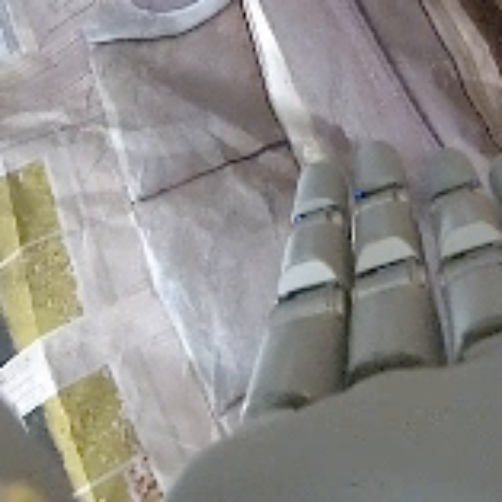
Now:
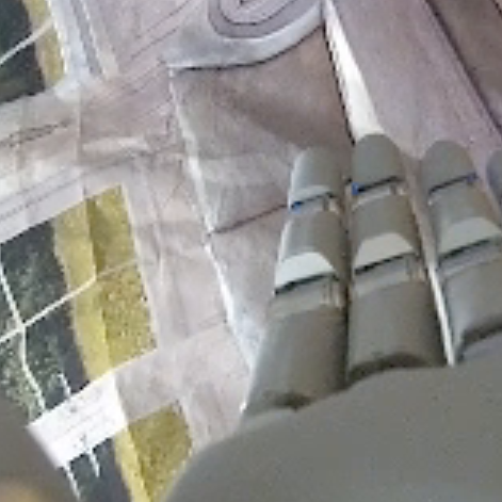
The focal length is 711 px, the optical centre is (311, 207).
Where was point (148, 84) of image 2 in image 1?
[67, 58]
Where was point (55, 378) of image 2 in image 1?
out of view
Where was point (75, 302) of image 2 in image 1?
out of view
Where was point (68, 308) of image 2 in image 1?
out of view
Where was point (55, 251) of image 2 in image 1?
out of view
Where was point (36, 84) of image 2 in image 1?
out of view
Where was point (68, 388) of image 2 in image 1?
out of view
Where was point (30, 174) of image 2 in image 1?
out of view
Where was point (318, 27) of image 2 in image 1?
out of view
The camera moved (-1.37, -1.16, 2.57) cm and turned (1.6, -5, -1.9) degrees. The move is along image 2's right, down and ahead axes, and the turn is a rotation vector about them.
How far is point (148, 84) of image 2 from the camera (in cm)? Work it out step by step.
Same point in image 1: (67, 58)
Lens distortion: small, but non-square pixels can throw off triangulation
Depth: about 72.1 cm
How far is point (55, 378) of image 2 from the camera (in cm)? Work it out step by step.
Same point in image 1: out of view, so can't triangulate
Depth: about 60.1 cm
